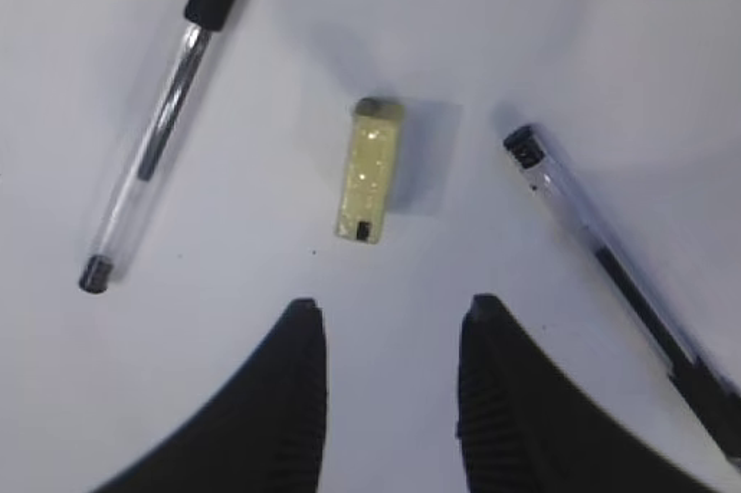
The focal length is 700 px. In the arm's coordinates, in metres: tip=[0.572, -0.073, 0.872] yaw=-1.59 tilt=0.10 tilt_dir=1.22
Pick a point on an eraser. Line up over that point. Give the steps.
Eraser: pixel (367, 190)
Going straight down, the gripper lands at: (408, 158)
Offset right in the image ~ -0.009 m
Offset up in the image ~ 0.000 m
Image right, in the arm's axes = (cos(yaw), sin(yaw)) = (cos(-1.59), sin(-1.59)) = (-0.019, -1.000)
Image up, in the arm's axes = (-sin(yaw), cos(yaw)) = (1.000, -0.019)
Move = offset right * image right + offset up * image up = -0.009 * (-0.019, -1.000) + 0.000 * (1.000, -0.019) = (0.000, 0.009) m
Target = tip + move = (0.572, -0.073) + (0.000, 0.009) = (0.572, -0.064) m
Length of the move = sqrt(0.000**2 + 0.009**2) = 0.009 m
Lined up already (within 0.02 m)? 0.009 < 0.02, so yes
